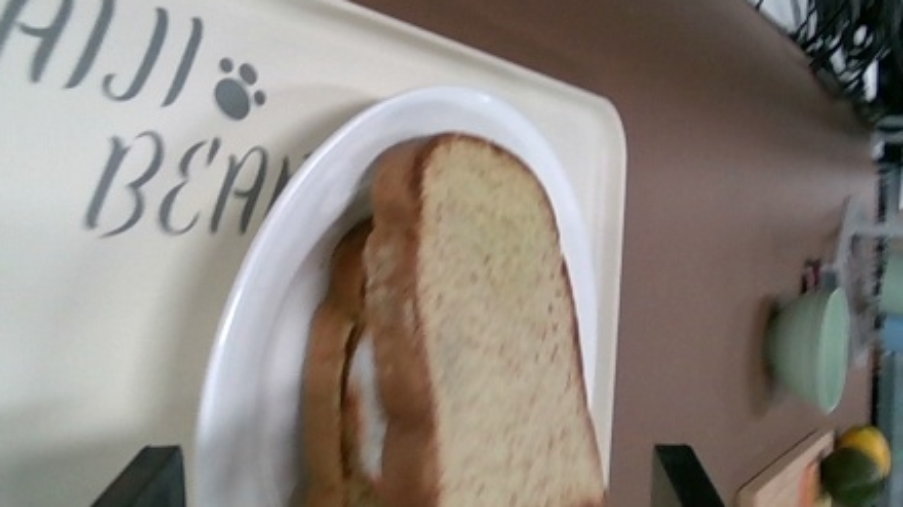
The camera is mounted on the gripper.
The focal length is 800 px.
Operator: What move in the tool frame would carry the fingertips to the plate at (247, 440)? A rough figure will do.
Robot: Left: 6 cm, then down: 4 cm, then forward: 9 cm.
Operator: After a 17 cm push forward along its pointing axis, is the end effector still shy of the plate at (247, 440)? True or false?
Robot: False.
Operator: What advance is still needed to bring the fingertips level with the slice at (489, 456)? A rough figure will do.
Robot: 8 cm.
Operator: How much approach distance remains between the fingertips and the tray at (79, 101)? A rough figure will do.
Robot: 5 cm.
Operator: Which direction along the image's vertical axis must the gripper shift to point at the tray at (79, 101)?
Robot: Up.
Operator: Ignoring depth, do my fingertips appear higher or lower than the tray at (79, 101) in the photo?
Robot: Lower.
